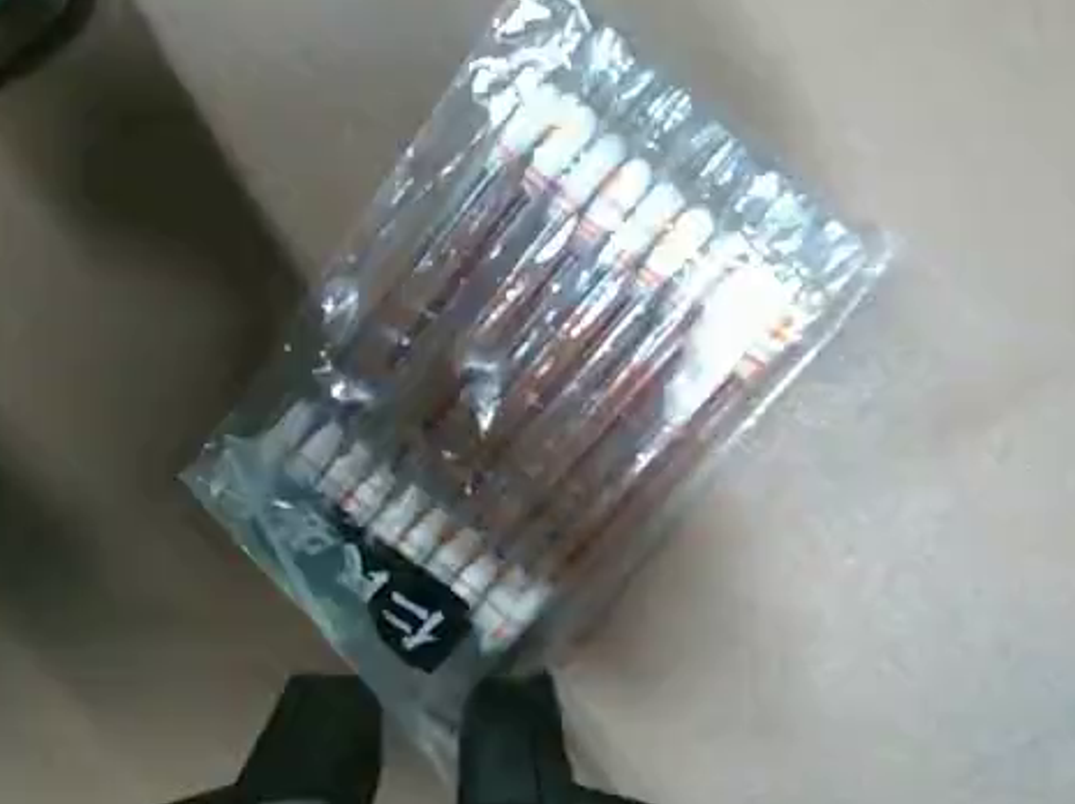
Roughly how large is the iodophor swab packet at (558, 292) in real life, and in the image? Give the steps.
True size ~ 11.1 cm
Edges: (295, 600), (709, 117)
Size in the image = sqrt((709 - 295)**2 + (600 - 117)**2) = 636 px
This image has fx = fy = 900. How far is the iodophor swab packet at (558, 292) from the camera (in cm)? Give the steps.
Distance from the camera = focal length * true size / size in the image = 900 * 11.1 / 636 = 15.7 cm
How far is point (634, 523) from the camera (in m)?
0.16
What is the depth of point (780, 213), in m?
0.14
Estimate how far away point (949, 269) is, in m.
0.14
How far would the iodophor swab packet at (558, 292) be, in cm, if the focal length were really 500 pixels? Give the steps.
Distance from the camera = focal length * true size / size in the image = 500 * 11.1 / 636 = 8.7 cm
